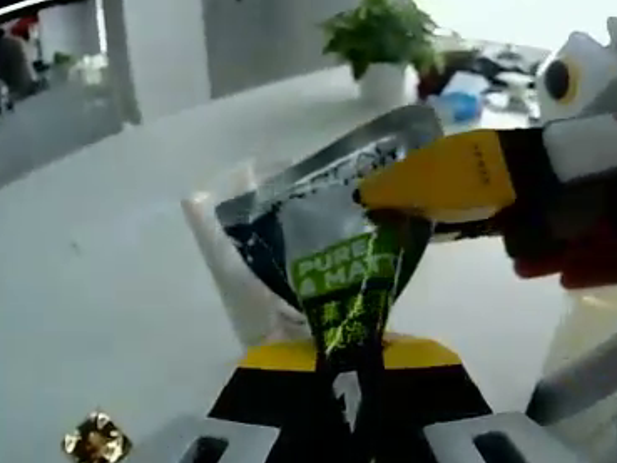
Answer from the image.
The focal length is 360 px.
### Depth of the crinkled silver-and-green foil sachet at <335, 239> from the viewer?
118 mm, roughly.

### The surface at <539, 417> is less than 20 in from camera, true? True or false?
True

